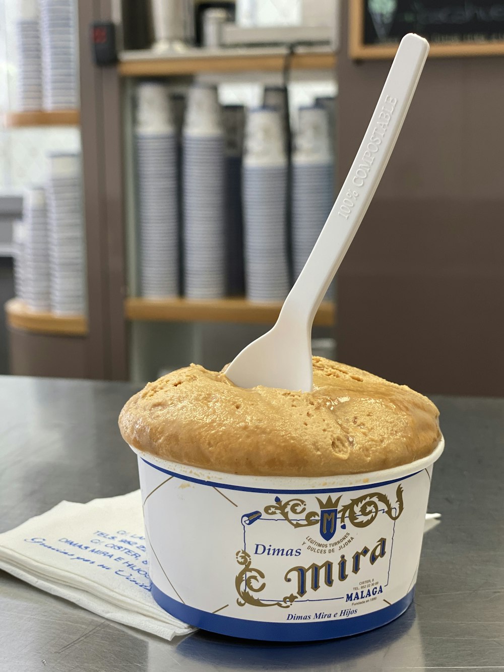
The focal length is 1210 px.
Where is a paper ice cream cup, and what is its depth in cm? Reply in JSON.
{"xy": [283, 549], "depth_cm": 34.5}
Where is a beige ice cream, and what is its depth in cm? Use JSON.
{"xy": [283, 424], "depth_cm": 34.6}
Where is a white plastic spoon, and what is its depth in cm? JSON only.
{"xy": [333, 240], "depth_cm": 37.2}
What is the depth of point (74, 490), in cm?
48.8
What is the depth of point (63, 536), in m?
0.421
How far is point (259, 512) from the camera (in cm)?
34.2
